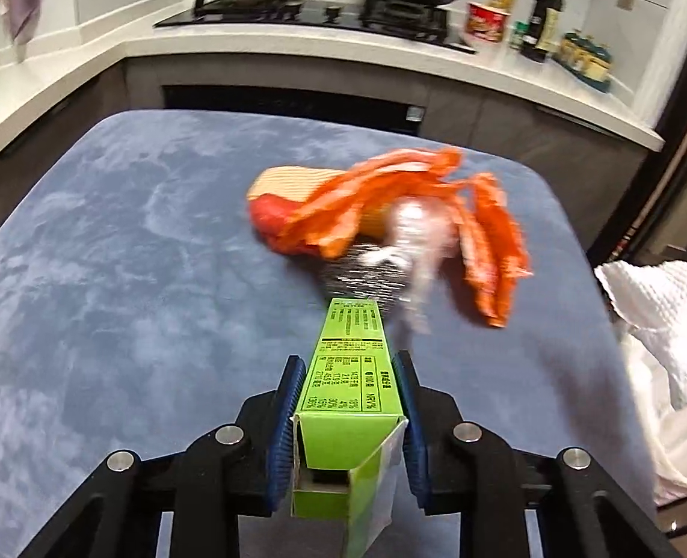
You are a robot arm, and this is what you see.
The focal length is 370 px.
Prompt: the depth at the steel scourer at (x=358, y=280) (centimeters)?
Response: Estimated at 24.8 cm.

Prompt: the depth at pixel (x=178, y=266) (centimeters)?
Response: Estimated at 29.2 cm.

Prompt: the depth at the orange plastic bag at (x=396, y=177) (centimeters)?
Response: Estimated at 24.3 cm.

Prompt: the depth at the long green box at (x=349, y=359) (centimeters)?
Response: Estimated at 11.7 cm.

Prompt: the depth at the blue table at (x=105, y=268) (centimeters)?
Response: Estimated at 27.8 cm.

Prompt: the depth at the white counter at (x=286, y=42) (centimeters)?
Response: Estimated at 60.8 cm.

